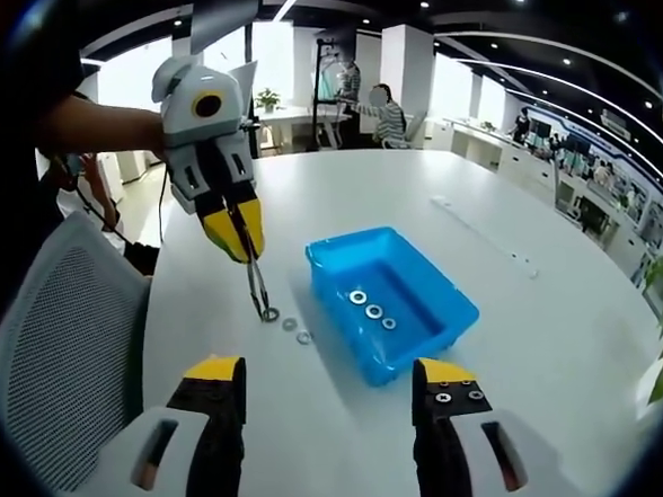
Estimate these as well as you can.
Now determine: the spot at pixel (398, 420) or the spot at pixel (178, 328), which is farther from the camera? The spot at pixel (178, 328).
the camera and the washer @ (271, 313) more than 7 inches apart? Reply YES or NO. YES.
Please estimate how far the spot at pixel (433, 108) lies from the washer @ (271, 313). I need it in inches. 193.7 inches.
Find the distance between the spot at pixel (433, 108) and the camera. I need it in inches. 147.5 inches.
